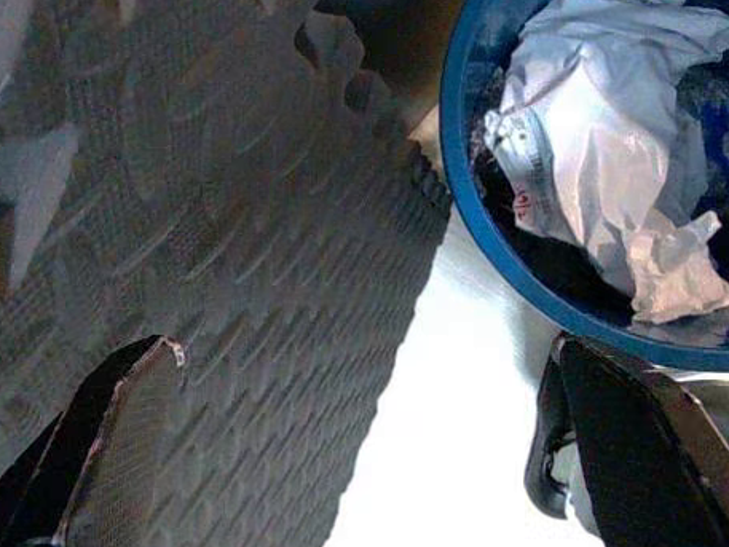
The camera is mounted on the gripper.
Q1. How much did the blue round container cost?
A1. Can't tell from the photo.

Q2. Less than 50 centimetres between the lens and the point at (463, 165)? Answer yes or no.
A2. Yes

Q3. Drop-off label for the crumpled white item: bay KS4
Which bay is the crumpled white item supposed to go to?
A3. Bay KS4

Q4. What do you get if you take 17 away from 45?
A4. Taking 17 away from 45 leaves 28.

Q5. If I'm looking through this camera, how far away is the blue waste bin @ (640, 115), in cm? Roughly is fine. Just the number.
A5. 45

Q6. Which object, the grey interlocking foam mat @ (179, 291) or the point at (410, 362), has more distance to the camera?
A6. point at (410, 362)

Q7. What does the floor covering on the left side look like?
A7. It is a dark grey textured mat with a raised pattern and a jagged edge.

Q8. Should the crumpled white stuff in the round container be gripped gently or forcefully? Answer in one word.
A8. Gently

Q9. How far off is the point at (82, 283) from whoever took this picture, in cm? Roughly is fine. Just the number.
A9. 13

